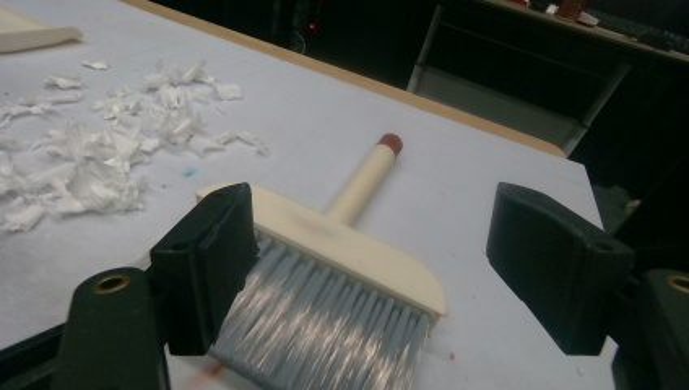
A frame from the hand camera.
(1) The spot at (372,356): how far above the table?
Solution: 1.5 cm
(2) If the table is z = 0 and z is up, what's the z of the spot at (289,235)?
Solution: 2.1 cm
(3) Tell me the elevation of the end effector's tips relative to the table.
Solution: 10.0 cm
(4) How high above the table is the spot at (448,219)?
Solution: 0.0 cm
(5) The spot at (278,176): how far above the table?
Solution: 0.0 cm
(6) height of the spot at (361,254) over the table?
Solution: 2.1 cm
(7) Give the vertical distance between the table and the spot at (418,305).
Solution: 2.1 cm
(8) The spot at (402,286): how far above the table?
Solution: 2.2 cm
